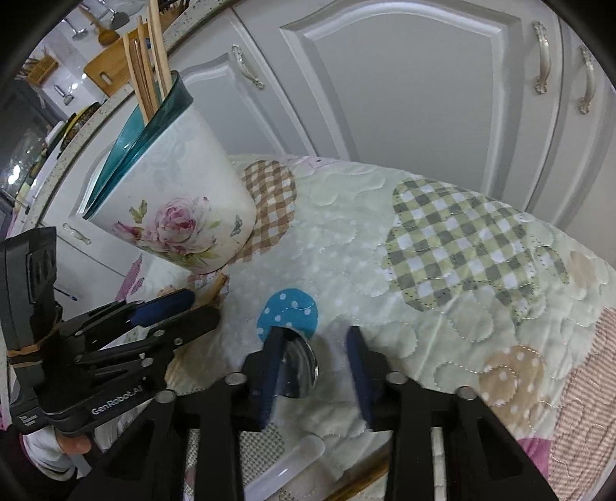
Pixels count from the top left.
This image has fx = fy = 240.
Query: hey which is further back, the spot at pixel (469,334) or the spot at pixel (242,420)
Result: the spot at pixel (469,334)
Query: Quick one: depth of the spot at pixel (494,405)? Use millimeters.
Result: 78mm
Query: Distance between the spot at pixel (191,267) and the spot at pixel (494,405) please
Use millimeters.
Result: 226mm
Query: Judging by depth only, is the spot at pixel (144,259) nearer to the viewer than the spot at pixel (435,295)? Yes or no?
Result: no
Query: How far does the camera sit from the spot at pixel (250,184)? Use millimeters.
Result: 221mm
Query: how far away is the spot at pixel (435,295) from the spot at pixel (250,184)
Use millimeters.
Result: 195mm
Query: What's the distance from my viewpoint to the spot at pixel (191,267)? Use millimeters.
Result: 179mm
